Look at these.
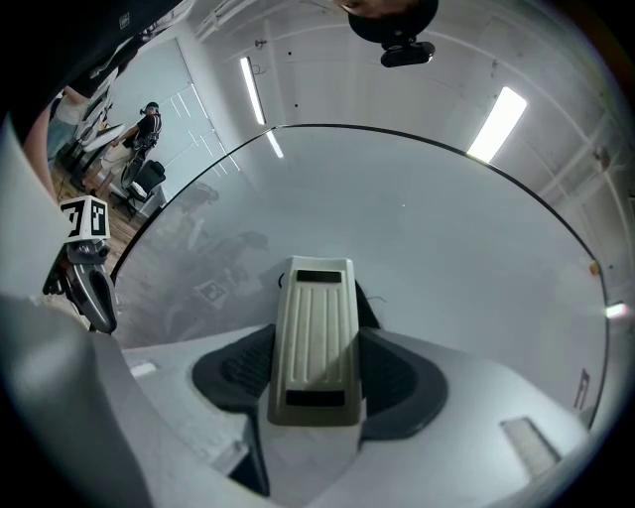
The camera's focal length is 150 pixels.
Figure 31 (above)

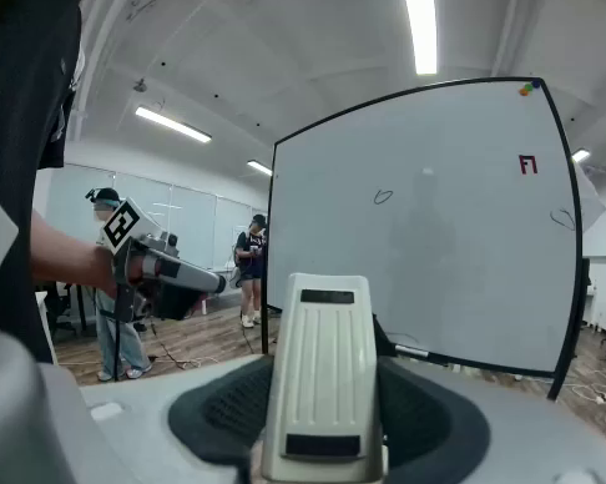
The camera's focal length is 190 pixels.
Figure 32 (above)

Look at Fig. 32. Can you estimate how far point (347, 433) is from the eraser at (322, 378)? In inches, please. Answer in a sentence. The estimated distance from point (347, 433) to the eraser at (322, 378) is 1.1 inches.
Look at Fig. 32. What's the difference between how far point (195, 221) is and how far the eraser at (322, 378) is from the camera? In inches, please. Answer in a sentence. From the viewpoint, point (195, 221) is farther than the eraser at (322, 378) by approximately 158.8 inches.
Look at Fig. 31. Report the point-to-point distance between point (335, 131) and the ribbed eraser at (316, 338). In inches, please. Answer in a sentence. The distance separating point (335, 131) and the ribbed eraser at (316, 338) is roughly 20.9 inches.
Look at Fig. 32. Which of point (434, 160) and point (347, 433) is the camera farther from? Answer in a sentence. Of point (434, 160) and point (347, 433), the more remote from the camera is point (434, 160).
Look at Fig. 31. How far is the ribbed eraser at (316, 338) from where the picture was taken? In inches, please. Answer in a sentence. The camera depth at the ribbed eraser at (316, 338) is 3.3 inches.
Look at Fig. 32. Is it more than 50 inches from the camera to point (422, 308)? No.
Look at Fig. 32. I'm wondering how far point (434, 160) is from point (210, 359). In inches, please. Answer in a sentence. The Euclidean distance from point (210, 359) to point (434, 160) measures 101.1 inches.
